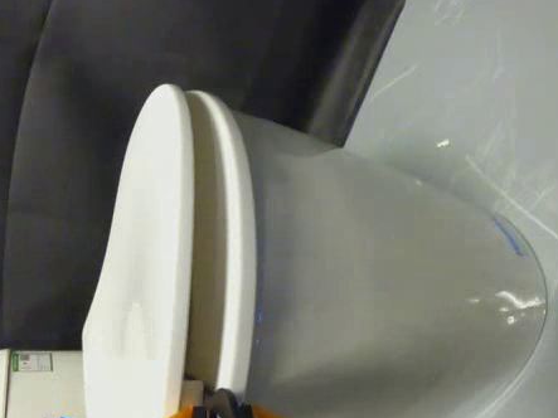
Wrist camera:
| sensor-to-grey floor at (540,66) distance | 0.470 m. |
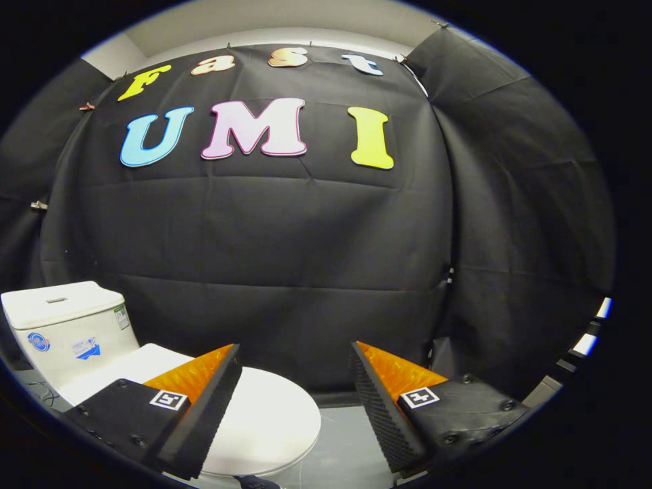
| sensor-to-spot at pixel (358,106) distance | 0.751 m. |
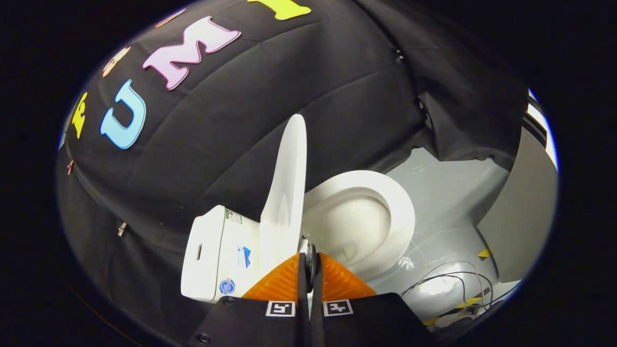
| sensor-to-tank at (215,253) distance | 0.362 m. |
